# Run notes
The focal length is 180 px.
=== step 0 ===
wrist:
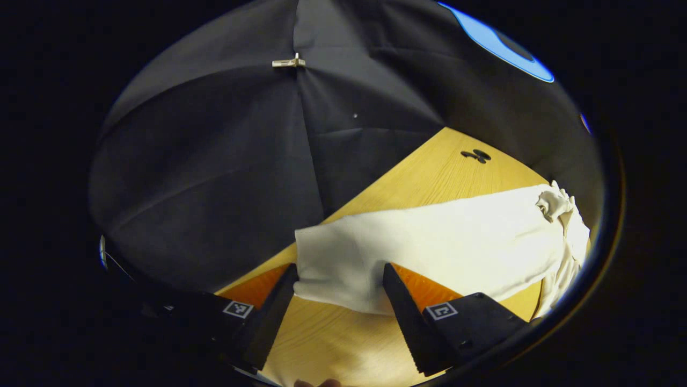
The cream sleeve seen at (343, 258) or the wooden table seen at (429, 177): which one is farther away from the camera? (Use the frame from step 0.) The wooden table
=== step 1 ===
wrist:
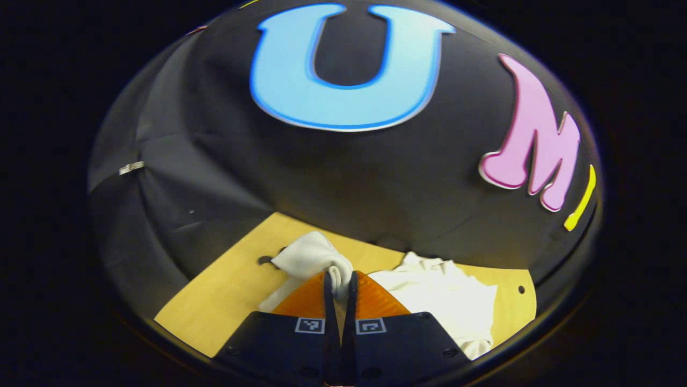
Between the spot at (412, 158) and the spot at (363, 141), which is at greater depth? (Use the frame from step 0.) The spot at (363, 141)
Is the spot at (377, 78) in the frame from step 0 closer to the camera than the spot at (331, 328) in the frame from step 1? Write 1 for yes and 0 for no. 0
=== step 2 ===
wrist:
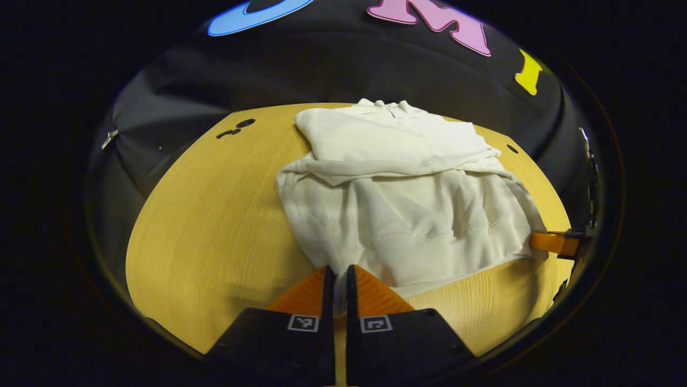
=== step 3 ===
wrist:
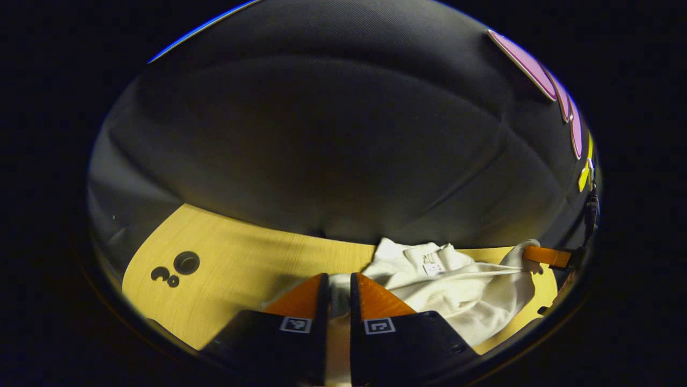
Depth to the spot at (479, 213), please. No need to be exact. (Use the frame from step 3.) 18 cm
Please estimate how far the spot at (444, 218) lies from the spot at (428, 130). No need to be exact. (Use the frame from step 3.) 14 cm
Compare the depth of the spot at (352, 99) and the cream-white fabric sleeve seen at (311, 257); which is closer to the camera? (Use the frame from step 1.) The cream-white fabric sleeve seen at (311, 257)
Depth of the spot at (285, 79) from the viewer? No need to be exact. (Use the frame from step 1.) 20 cm
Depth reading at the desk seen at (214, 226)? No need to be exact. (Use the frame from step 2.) 17 cm
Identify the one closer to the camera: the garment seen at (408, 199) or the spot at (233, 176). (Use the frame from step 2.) The garment seen at (408, 199)
